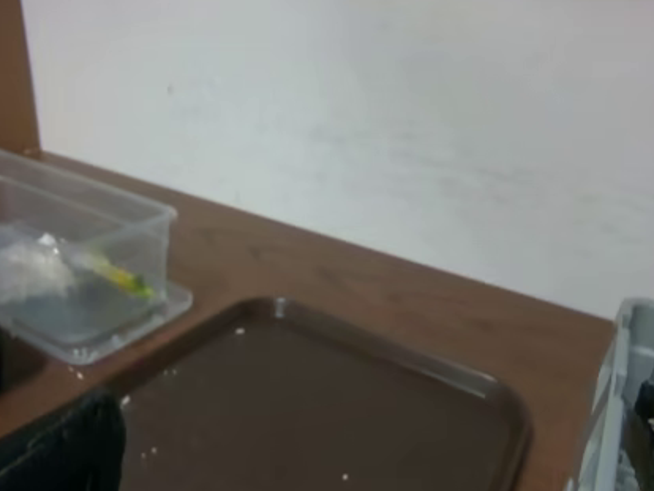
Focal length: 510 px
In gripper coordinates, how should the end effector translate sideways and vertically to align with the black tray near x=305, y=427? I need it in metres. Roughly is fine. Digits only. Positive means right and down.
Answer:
(-0.05, 0.22)
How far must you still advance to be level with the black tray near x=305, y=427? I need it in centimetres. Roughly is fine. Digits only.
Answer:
22
